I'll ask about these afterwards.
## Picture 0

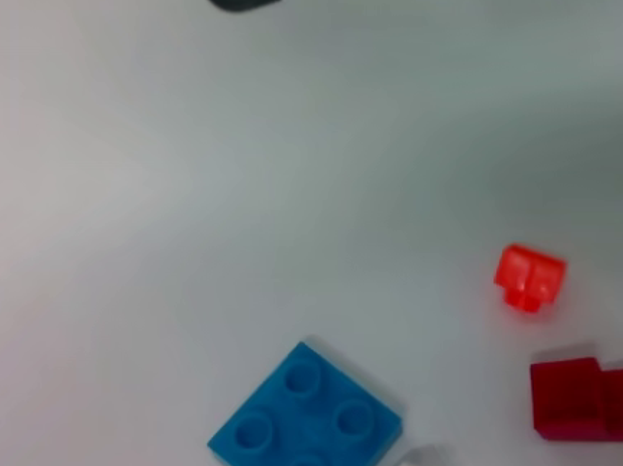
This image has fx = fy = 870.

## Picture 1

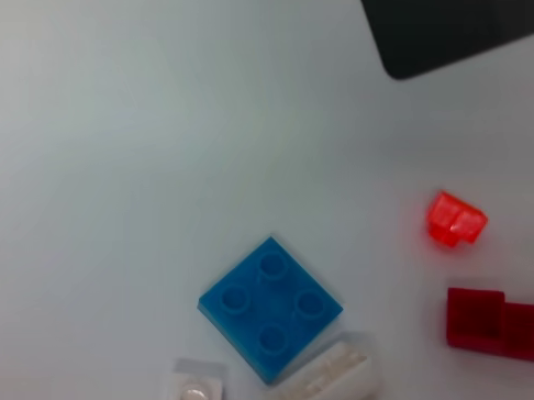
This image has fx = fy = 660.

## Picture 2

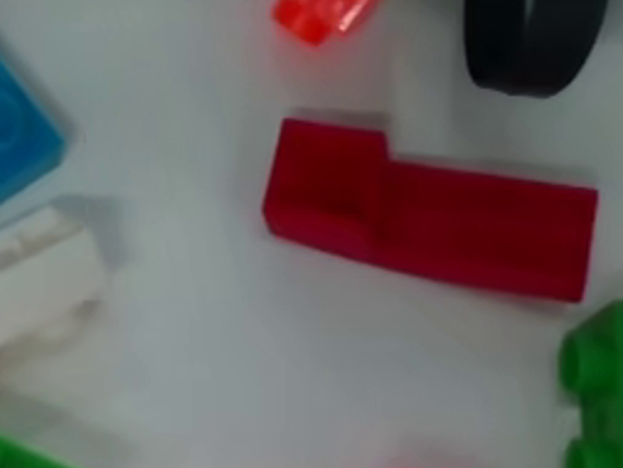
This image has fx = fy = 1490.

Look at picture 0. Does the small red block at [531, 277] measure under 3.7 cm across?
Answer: yes
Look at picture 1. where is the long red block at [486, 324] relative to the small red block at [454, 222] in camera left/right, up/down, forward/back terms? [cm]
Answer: right: 0.3 cm; down: 2.8 cm; back: 1.4 cm
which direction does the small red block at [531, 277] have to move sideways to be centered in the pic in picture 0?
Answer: left
